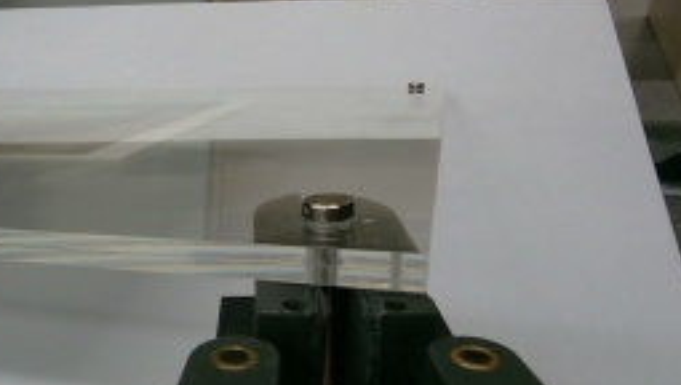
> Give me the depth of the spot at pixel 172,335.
Approx. 18.8 centimeters
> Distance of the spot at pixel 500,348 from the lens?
Approx. 7.5 centimeters
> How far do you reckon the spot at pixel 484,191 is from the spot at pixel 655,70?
Approx. 166.2 centimeters
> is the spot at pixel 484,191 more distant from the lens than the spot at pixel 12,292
Yes
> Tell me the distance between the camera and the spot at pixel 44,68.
Approx. 38.4 centimeters
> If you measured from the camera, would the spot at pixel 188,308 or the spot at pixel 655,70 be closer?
The spot at pixel 188,308
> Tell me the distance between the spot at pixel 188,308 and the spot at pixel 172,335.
Approx. 1.2 centimeters
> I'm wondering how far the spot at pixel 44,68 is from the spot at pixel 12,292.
Approx. 23.2 centimeters
